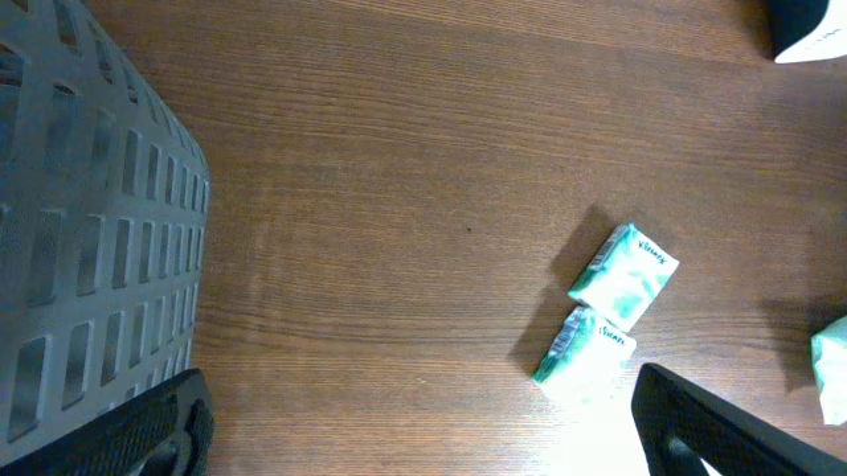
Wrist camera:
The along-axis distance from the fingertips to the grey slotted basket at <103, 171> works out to 7.2cm.
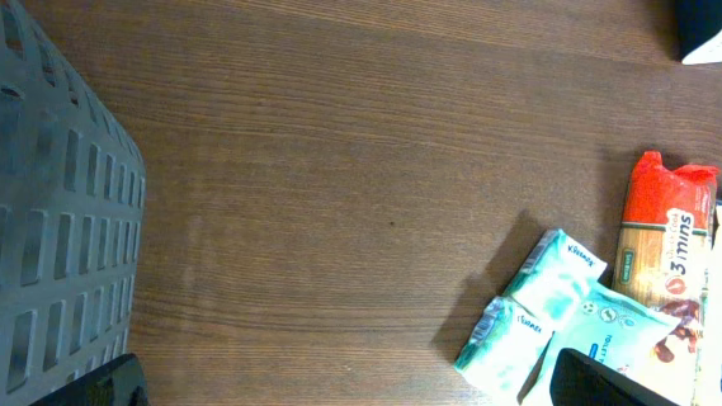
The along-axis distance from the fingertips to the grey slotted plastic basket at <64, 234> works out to 8.9cm.
